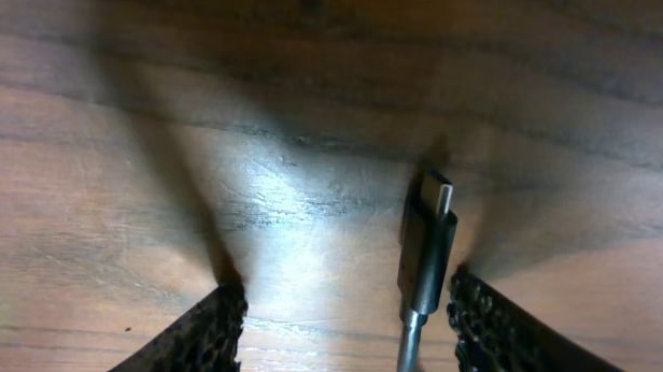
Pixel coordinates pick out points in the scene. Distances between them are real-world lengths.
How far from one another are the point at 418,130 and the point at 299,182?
2.4 cm

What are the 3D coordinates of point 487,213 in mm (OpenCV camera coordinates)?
(34, 6, 77)

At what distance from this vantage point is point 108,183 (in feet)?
0.221

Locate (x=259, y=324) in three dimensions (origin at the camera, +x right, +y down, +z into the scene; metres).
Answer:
(-0.022, 0.042, 0.108)

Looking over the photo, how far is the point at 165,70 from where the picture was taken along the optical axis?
2.07 inches

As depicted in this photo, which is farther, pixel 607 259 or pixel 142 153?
pixel 607 259

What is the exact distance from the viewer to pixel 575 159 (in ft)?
0.217

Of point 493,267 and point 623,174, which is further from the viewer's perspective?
point 493,267

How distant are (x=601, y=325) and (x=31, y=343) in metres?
0.184

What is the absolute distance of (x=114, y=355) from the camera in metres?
0.119

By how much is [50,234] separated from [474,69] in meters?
0.092

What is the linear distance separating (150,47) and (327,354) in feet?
0.365

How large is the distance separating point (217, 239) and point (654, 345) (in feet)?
0.510

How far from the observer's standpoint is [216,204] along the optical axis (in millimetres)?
72

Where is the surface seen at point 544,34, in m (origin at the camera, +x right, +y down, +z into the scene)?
(0.031, -0.022, 0.051)

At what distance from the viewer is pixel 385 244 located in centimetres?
8.3

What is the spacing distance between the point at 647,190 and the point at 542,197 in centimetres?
2.2

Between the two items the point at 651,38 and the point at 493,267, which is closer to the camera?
the point at 651,38

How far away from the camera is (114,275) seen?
0.289 ft

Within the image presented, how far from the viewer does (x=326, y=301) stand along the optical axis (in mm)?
99

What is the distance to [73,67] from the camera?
52 millimetres
